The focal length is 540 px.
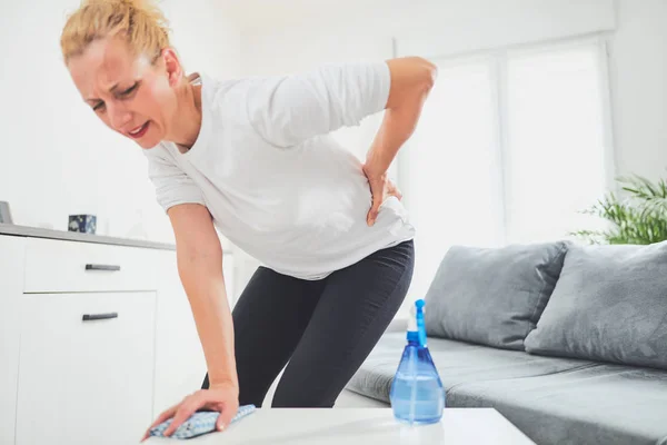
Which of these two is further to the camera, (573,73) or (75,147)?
(573,73)

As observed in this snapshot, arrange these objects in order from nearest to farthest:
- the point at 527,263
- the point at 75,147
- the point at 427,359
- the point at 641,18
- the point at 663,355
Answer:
1. the point at 427,359
2. the point at 663,355
3. the point at 527,263
4. the point at 75,147
5. the point at 641,18

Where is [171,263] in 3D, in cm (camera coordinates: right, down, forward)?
(-74, 18, 247)

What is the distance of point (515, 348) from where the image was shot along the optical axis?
2.09 meters

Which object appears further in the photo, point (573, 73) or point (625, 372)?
point (573, 73)

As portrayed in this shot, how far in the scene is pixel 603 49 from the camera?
338 cm

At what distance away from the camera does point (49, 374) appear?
1.71 metres

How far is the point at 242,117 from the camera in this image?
93cm

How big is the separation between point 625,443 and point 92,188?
8.21 feet

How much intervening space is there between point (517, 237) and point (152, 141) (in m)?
2.94

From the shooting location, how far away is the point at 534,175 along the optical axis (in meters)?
3.52

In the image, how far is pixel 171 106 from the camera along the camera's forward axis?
95 cm

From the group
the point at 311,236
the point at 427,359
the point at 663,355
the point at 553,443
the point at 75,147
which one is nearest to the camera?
the point at 427,359

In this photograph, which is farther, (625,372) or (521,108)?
(521,108)

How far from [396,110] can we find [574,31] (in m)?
2.99

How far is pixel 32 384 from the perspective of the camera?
1.64 metres

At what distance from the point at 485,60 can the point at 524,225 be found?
116 cm

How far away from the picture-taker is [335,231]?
103 centimetres

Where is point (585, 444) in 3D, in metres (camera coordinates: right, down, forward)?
(0.55, 0.49, 1.19)

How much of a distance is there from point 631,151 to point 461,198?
3.42 ft

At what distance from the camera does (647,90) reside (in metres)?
3.25

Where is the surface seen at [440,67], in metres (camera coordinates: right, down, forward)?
(0.76, -1.09, 3.83)

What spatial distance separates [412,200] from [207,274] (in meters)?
2.88
